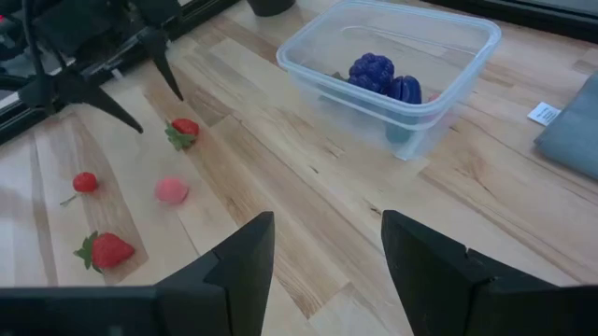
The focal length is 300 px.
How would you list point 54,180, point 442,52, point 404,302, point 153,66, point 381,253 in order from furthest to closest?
point 153,66 → point 54,180 → point 442,52 → point 381,253 → point 404,302

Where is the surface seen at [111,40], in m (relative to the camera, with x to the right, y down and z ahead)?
(-0.189, -0.130, 0.302)

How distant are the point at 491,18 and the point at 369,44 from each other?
0.154 meters

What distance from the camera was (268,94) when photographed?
0.407 m

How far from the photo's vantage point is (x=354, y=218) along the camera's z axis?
26.9 centimetres

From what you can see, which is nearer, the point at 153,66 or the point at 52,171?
the point at 52,171

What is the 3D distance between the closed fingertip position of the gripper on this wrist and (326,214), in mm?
172

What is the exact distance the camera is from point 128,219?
1.100 feet

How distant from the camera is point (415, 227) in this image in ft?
0.290

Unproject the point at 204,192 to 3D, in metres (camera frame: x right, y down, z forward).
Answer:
(-0.105, 0.025, 0.331)

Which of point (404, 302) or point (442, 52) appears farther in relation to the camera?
point (442, 52)

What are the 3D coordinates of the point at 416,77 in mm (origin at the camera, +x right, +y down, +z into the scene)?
(137, -110, 357)

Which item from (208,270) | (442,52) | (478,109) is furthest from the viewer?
(442,52)

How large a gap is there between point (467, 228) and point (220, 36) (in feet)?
1.628

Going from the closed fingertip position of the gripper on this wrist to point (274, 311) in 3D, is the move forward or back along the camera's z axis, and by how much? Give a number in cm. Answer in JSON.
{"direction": "forward", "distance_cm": 13.0}

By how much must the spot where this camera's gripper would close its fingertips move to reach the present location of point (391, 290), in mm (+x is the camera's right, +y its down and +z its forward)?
(58, 72, 118)

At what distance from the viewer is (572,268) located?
8.15 inches

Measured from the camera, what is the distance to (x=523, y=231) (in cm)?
22.9

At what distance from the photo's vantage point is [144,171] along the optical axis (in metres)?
0.377

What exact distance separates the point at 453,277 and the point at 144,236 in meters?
0.322

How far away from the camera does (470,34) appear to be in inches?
10.24

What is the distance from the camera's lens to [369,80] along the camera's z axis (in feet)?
1.012

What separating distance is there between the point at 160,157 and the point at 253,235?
1.133ft

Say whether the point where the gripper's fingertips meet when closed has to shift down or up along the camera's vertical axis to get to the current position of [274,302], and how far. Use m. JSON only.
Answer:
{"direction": "down", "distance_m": 0.088}

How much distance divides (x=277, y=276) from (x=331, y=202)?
0.082 m

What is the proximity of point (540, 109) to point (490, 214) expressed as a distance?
0.422 ft

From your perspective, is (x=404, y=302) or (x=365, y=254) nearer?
(x=404, y=302)
